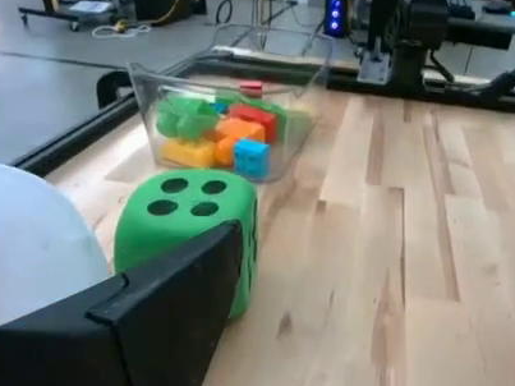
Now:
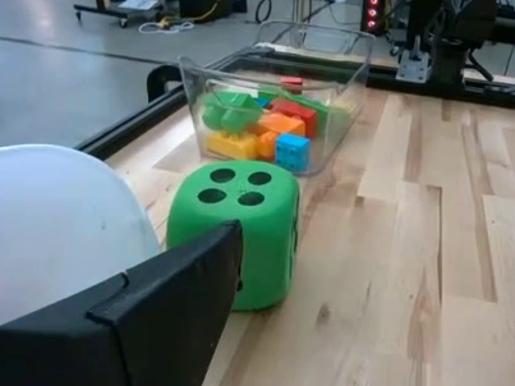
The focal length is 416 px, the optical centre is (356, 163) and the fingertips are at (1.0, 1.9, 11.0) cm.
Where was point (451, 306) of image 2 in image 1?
[415, 308]
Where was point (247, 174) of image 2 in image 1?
[201, 183]
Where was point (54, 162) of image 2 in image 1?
out of view
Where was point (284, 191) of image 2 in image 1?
[240, 199]
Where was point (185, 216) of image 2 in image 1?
[134, 230]
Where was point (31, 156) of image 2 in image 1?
out of view
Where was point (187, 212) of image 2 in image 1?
[136, 226]
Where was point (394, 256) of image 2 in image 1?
[357, 260]
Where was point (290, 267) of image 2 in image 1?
[250, 277]
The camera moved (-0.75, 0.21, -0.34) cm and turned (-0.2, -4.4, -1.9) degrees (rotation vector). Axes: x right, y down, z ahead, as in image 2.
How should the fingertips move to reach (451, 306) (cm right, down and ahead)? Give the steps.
Same point in image 1: (415, 308)
Lens distortion: small
Corrected for the turn = (415, 308) rotated by (0.2, 4.4, 1.9) degrees = (443, 311)
Disparity in x = 443 - 451 = -8 px, too small to triangulate
Estimated depth: about 31.0 cm
Right of the camera = (x - centre x) * depth / focal length = (451 - 356) * 31.0 / 416 = 7.1 cm
Down from the camera = (y - centre y) * depth / focal length = (306 - 163) * 31.0 / 416 = 10.7 cm
From the fingertips = (right, down, depth) - fingertips = (7.1, 10.7, 31.0) - (1.0, 1.9, 11.0) = (6.1, 8.8, 20.0) cm
Between the fingers? no
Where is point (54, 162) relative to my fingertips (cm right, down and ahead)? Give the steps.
Same point in image 1: out of view, so can't triangulate
Estimated depth: about 21.2 cm
Right of the camera: about -15.6 cm
Down from the camera: about 0.0 cm
From the fingertips = (right, down, depth) - fingertips = (-15.6, 0.0, 21.2) - (1.0, 1.9, 11.0) = (-16.6, -1.9, 10.2) cm
Between the fingers? no
